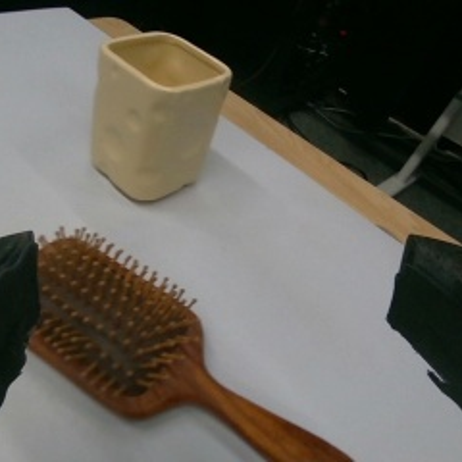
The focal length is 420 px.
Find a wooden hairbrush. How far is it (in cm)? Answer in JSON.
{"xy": [118, 333], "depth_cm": 24.0}
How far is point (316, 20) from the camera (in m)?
1.606
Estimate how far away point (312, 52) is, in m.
1.646
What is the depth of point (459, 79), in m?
1.438
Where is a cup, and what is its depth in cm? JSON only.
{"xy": [149, 126], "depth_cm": 30.0}
